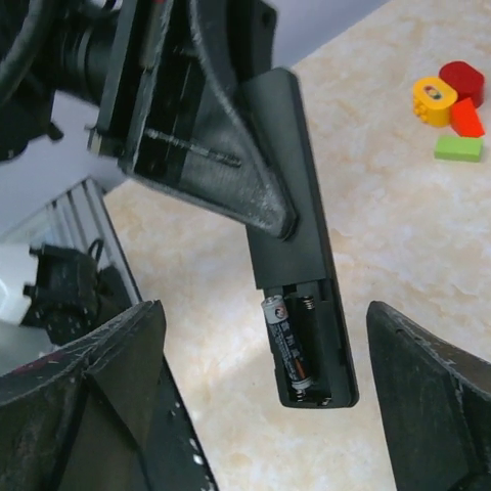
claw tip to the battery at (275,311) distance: 4 cm
